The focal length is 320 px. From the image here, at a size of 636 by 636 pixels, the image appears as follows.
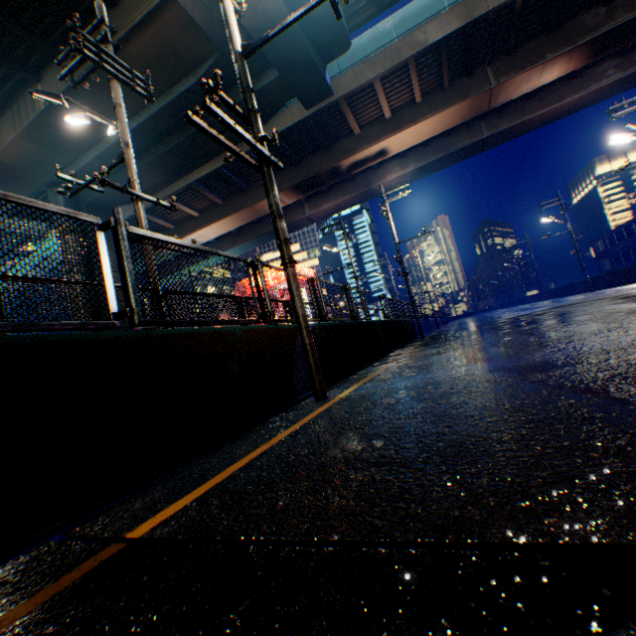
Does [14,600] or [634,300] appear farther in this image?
[634,300]

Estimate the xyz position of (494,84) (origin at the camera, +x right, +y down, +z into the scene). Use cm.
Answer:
(978, -1292, 1762)

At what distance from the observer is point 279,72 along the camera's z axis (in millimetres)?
13164

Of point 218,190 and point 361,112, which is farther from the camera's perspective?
point 218,190

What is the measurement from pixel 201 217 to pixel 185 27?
14.9 m

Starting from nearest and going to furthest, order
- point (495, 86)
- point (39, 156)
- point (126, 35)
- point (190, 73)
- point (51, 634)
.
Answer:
point (51, 634)
point (126, 35)
point (190, 73)
point (39, 156)
point (495, 86)

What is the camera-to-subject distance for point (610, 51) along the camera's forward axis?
17.0 m

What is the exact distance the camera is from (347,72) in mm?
17438

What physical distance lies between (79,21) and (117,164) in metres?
2.66

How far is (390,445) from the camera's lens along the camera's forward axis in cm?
218

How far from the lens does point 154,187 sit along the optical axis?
20.2 m

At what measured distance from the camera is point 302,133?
2003cm

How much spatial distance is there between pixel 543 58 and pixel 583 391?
22505mm

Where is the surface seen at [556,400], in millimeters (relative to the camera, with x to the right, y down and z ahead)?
(1691, 590, 2260)

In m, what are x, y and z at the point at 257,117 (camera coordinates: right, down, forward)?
(-1.02, -3.38, 5.37)

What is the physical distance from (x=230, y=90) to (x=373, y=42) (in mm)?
8299

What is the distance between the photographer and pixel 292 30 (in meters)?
11.6

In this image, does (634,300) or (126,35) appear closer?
(634,300)

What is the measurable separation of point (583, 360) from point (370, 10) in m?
18.7

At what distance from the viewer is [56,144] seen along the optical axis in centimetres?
1578

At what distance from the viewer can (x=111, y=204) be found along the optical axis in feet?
65.2

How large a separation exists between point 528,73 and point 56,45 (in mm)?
22519

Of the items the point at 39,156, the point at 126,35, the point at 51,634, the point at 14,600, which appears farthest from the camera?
the point at 39,156
